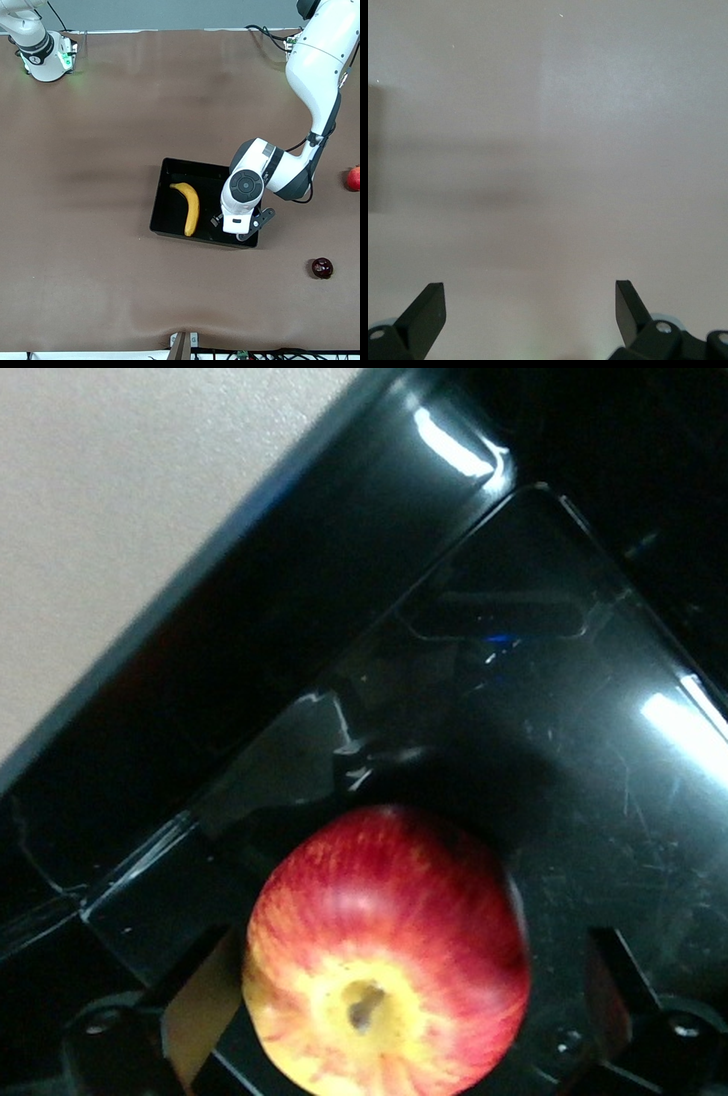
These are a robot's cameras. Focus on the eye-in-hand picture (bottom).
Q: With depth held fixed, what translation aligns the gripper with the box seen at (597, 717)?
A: Right by 5.5 centimeters and up by 6.7 centimeters.
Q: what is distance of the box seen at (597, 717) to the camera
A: 18.0 centimeters.
